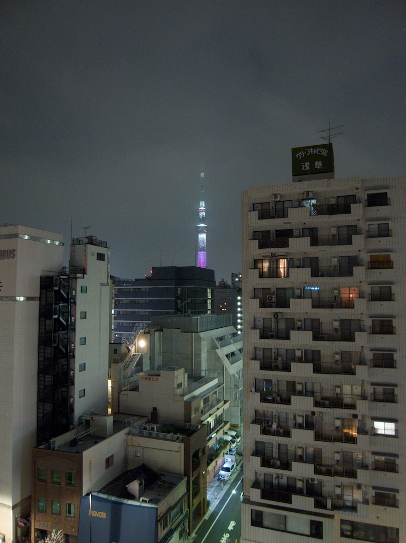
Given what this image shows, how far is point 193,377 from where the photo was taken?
48125 mm

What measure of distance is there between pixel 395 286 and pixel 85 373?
28.8 m

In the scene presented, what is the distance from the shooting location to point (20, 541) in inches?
1133

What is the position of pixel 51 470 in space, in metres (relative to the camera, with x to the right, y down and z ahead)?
(-11.98, 15.79, 27.67)

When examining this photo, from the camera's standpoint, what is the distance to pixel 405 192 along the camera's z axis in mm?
21969

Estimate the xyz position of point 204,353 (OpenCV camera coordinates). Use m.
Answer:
(0.23, 11.69, 49.78)

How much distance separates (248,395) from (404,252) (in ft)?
44.2

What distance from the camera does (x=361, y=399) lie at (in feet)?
69.4

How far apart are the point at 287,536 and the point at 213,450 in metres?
18.6

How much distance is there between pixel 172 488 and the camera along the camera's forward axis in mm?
27219

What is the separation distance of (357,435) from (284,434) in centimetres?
438

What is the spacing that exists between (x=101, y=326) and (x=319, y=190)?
2617cm

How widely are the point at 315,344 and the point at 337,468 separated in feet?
25.0

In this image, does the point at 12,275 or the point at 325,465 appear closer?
the point at 325,465

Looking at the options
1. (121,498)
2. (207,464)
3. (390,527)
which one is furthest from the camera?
(207,464)

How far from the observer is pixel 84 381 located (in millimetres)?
34812

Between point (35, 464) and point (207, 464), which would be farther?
point (207, 464)

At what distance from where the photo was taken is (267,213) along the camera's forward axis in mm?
24422

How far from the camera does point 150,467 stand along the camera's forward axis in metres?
31.5

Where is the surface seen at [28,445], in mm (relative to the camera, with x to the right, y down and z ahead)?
(-15473, 15450, 31047)

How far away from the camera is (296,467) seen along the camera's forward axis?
70.8ft

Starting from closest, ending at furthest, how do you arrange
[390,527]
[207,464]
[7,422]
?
[390,527] → [7,422] → [207,464]
